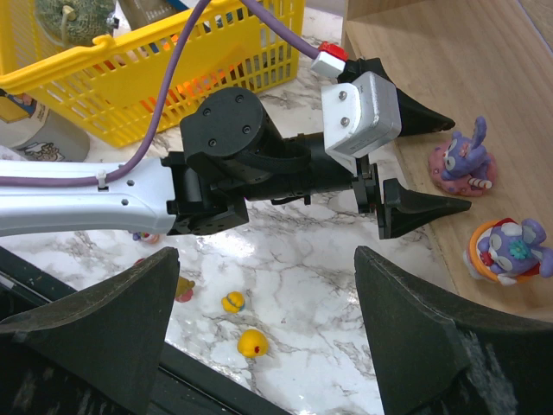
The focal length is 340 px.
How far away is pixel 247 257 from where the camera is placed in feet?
1.831

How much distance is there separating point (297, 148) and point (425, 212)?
128 mm

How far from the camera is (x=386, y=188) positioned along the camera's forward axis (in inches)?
9.86

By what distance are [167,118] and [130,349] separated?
0.581 m

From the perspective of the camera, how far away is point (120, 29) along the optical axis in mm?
572

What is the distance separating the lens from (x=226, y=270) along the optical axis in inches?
21.83

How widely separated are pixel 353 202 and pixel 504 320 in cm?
51.0

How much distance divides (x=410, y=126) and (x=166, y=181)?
0.791 ft

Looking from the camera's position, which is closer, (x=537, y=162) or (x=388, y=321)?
(x=388, y=321)

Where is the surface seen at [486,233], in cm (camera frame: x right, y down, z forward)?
(17.2, 2.0, 27.9)

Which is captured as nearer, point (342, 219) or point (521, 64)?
point (521, 64)

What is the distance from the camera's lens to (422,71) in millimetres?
389

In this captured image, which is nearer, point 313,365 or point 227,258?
point 313,365

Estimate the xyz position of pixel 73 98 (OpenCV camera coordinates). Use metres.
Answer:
(-0.298, -0.160, 0.486)

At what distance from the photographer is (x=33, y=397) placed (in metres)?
0.064

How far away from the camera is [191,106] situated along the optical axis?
61.4 cm

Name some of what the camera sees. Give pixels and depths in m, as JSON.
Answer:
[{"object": "pink cushion", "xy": [438, 170], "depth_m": 0.324}, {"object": "orange cup", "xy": [510, 251], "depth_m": 0.245}]

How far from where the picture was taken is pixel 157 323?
0.123 m
